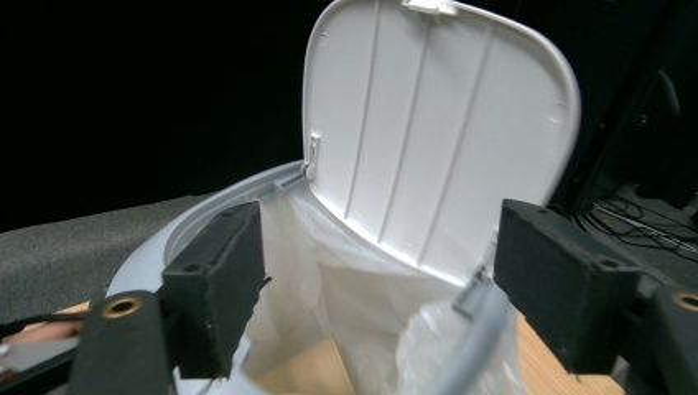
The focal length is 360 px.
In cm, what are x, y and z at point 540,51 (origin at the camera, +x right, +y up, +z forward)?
(8.4, 6.4, 15.6)

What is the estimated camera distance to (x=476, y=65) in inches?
6.82

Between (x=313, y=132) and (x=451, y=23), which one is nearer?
(x=451, y=23)

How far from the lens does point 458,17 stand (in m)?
0.17

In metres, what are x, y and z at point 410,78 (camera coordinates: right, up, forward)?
(0.034, 0.066, 0.197)

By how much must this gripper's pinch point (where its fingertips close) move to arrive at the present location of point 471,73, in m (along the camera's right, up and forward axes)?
(0.052, 0.068, 0.063)

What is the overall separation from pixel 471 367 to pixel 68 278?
159.2 cm

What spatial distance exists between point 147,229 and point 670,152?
2436 millimetres

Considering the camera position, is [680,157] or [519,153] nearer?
[519,153]

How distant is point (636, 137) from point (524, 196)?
1.72 meters

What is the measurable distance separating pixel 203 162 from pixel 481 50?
1.43 metres

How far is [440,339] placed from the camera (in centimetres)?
18.7

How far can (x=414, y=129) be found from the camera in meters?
0.21

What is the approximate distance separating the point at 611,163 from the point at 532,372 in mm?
1485

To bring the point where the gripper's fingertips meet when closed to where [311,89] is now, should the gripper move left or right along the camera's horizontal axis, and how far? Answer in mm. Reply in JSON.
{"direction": "left", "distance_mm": 34}

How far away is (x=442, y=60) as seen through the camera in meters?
0.18

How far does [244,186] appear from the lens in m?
0.26

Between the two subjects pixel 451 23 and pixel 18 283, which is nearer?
pixel 451 23

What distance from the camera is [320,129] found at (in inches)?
10.02

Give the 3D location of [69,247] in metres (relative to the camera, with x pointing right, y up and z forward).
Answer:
(-1.112, -0.202, 1.417)

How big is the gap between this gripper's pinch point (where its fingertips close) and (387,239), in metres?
0.14

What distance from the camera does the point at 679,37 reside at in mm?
1158

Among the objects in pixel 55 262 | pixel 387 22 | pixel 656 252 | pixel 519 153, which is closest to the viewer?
pixel 519 153

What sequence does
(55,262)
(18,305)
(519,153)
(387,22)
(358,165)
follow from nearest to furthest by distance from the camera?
(519,153) < (387,22) < (358,165) < (18,305) < (55,262)

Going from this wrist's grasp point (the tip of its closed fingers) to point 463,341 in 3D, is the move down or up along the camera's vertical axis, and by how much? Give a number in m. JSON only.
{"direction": "down", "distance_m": 0.062}

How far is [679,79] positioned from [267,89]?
147.2 centimetres

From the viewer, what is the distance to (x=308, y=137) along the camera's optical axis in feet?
0.87
